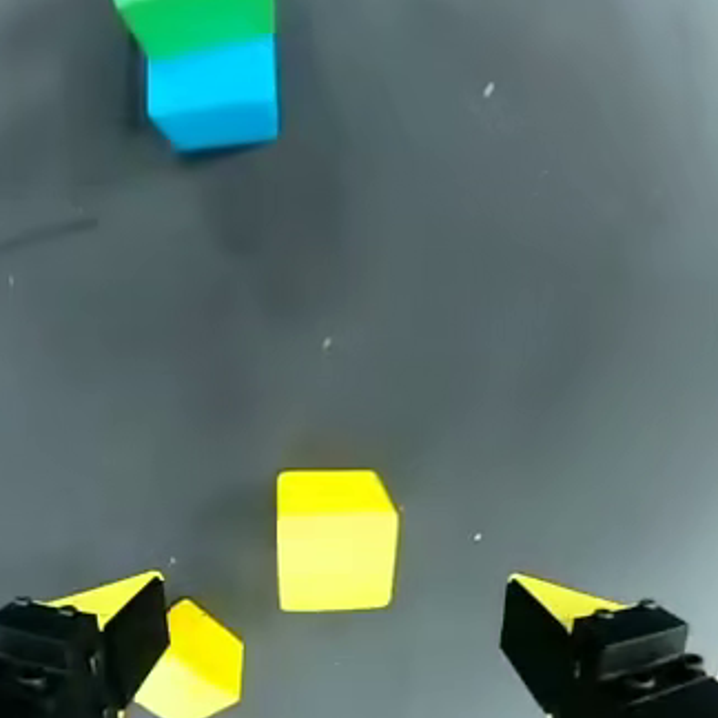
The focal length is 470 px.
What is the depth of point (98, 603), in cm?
8.5
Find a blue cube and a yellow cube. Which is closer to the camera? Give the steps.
Blue cube: at (211, 100), depth ≈ 8.5 cm
Yellow cube: at (340, 521), depth ≈ 11.3 cm
Depths: 8.5 < 11.3
Closer to the camera: blue cube
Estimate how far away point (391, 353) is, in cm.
13.5
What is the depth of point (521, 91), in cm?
11.7
